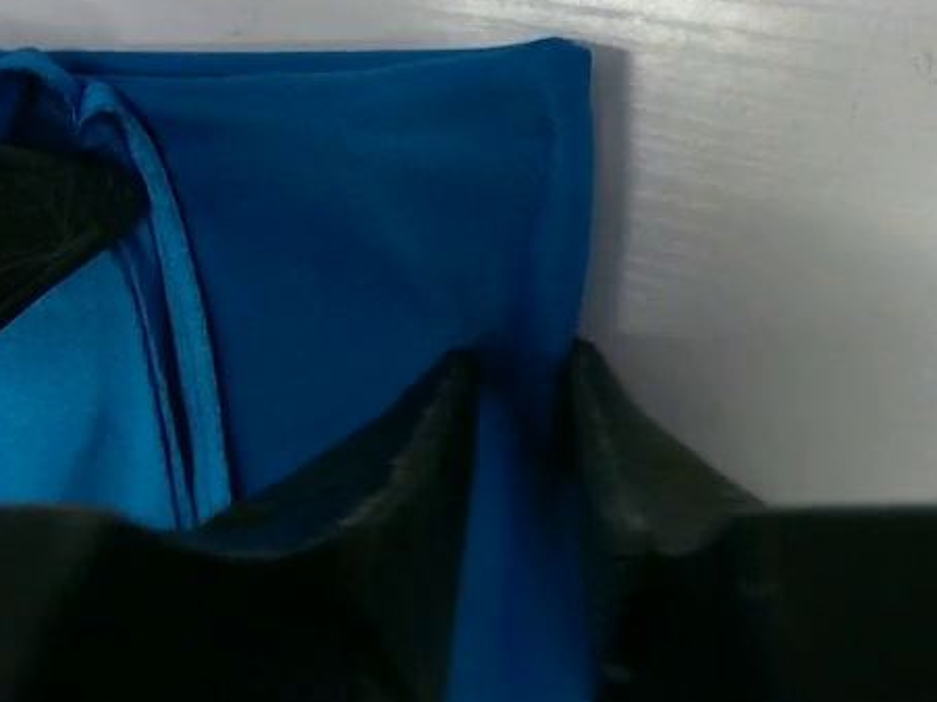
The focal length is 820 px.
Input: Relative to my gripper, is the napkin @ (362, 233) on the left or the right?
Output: left
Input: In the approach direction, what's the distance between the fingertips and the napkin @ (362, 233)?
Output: 0.021 meters
